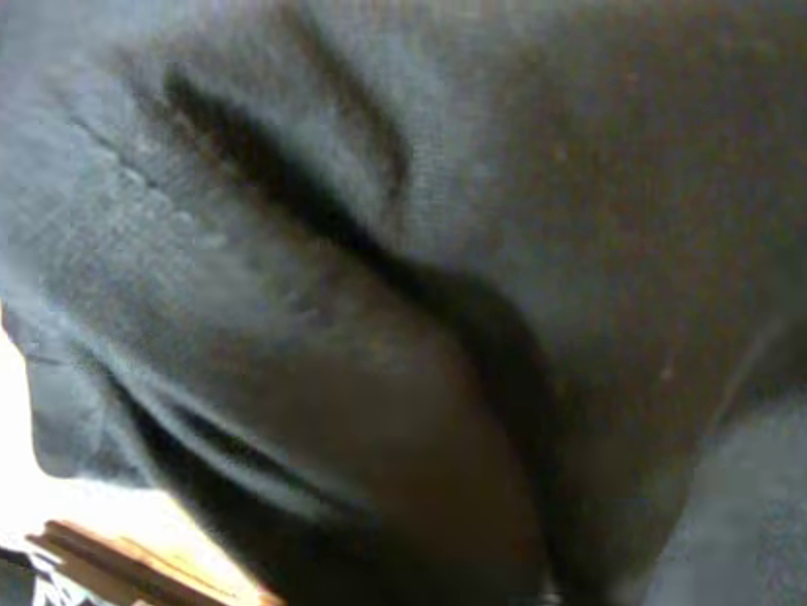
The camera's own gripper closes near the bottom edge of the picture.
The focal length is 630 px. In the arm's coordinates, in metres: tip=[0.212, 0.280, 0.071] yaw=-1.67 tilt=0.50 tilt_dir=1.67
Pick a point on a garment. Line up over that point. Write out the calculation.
Garment: at (529, 289)
Where the gripper would land: (573, 380)
Error right in the image ≈ -0.013 m
Error up in the image ≈ 0.020 m
Image right, in the arm's axes = (cos(yaw), sin(yaw)) = (cos(-1.67), sin(-1.67)) = (-0.099, -0.995)
Image up, in the arm's axes = (-sin(yaw), cos(yaw)) = (0.995, -0.099)
Move = error right × image right + error up × image up = -0.013 × (-0.099, -0.995) + 0.020 × (0.995, -0.099) = (0.021, 0.011) m
Goal = tip + move = (0.212, 0.280) + (0.021, 0.011) = (0.233, 0.291) m
Length of the move = √(0.021² + 0.011²) = 0.024 m
Lined up to begin with (within 0.02 m)? 0.024 ≥ 0.02, so no
